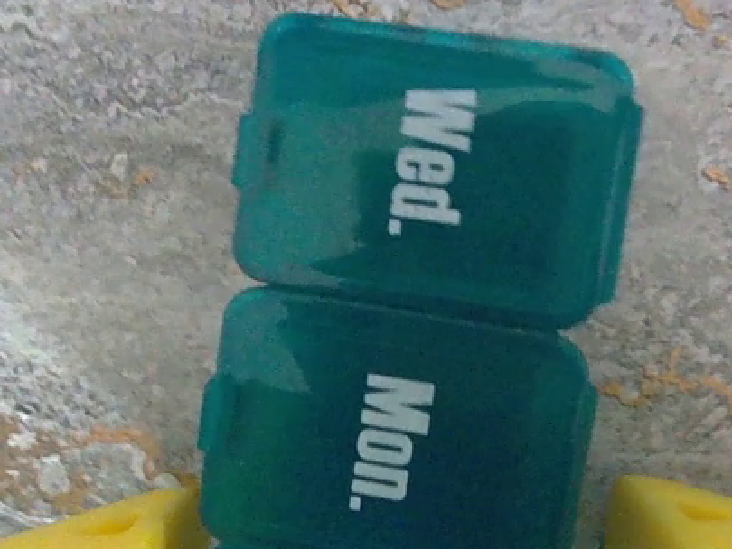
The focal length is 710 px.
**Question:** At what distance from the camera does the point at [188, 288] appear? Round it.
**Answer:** It's roughly 10 cm from the lens.

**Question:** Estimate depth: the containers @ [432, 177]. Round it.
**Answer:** 7 cm or so.

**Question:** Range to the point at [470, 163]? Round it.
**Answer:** Looks like 7 cm.

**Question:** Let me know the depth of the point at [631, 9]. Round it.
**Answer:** Its depth is about 9 cm.

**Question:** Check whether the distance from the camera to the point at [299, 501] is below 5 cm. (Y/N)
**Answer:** N

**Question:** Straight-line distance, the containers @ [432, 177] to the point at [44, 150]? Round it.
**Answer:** That's roughly 6 cm.

